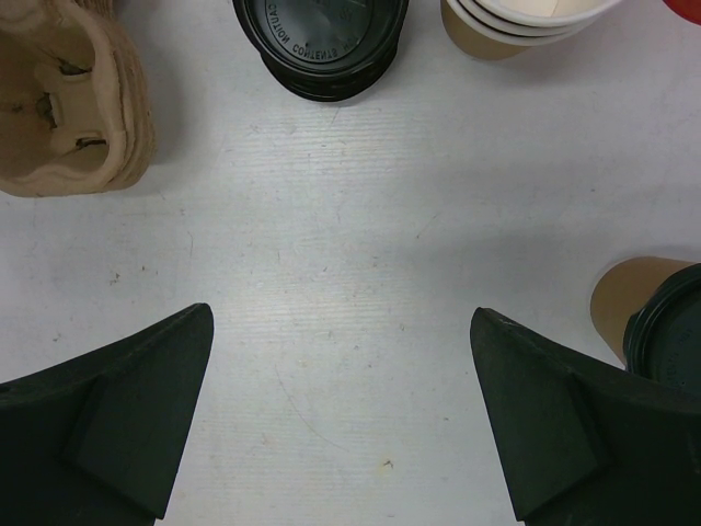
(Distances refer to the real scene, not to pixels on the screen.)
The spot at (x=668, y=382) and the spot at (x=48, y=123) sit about 39.0 cm from each other.
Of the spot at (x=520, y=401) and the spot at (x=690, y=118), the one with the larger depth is the spot at (x=690, y=118).
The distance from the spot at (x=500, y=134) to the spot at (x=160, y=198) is 24.7 cm.
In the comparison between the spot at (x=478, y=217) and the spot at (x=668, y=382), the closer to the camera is the spot at (x=668, y=382).
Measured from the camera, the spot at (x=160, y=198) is 32.2 cm away.
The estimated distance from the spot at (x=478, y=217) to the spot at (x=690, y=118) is 14.3 cm.
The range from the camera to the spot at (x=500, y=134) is 28.5 cm.
